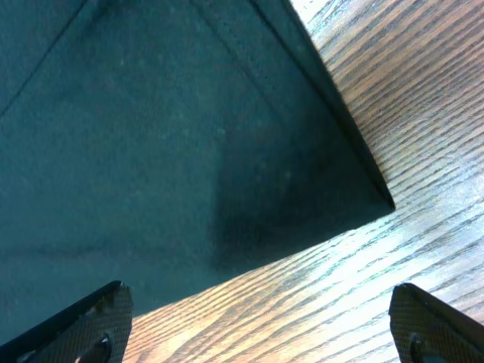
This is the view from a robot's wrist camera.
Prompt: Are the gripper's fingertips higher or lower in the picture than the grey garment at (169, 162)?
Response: In the picture, the gripper's fingertips appear lower than the grey garment at (169, 162).

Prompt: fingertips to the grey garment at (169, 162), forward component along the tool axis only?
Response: 73 mm from the fingertips.

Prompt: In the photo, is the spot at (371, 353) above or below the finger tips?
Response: In the photo, the spot at (371, 353) is below the finger tips.

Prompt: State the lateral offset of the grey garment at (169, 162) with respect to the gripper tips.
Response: It comes to 43 mm to the left.

